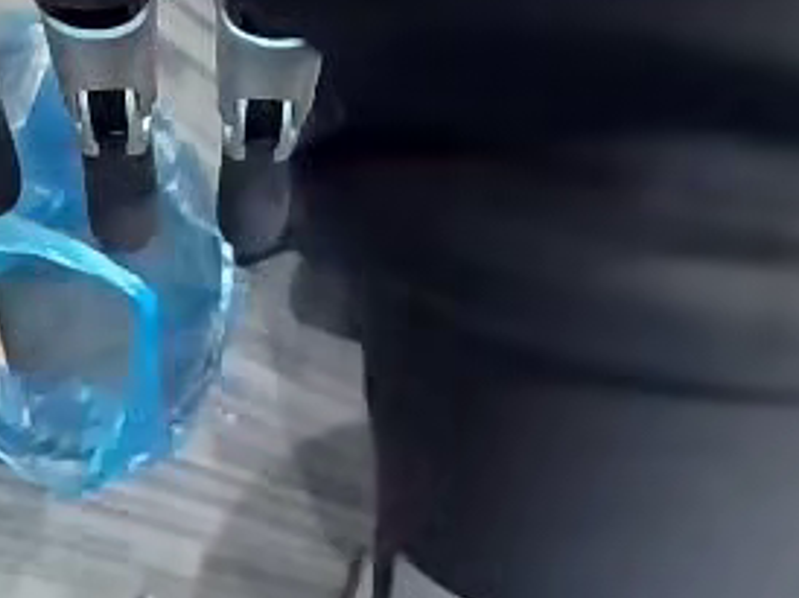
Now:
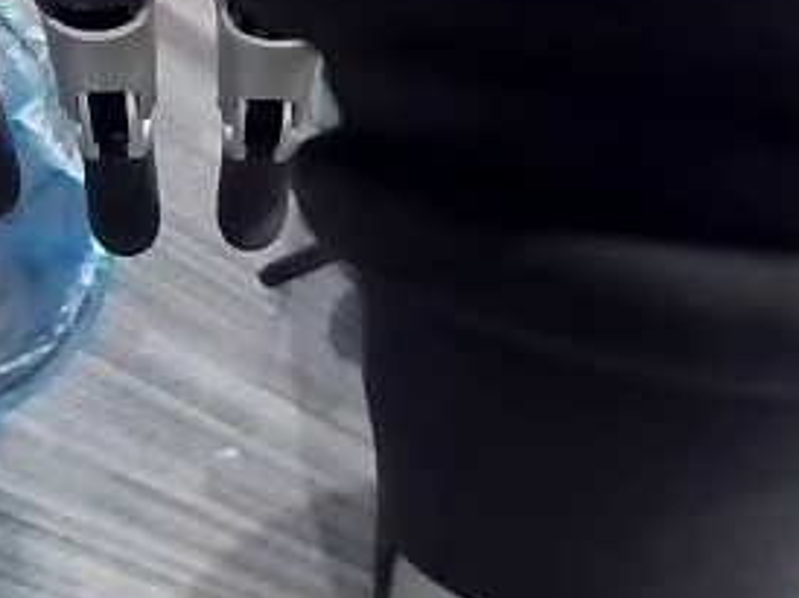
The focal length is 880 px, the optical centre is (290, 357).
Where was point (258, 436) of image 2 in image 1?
[248, 400]
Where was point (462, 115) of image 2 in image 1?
on the gripper
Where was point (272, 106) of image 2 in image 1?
on the gripper
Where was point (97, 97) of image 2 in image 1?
on the gripper
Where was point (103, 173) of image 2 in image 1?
on the gripper
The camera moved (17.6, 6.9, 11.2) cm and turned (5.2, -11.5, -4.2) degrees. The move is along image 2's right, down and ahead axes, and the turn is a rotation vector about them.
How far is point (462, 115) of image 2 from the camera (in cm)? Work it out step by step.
Match in image 1: it moves with the camera, so can't triangulate
Depth: about 6.0 cm
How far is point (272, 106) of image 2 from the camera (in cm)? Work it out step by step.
Match in image 1: it moves with the camera, so can't triangulate
Depth: about 15.3 cm
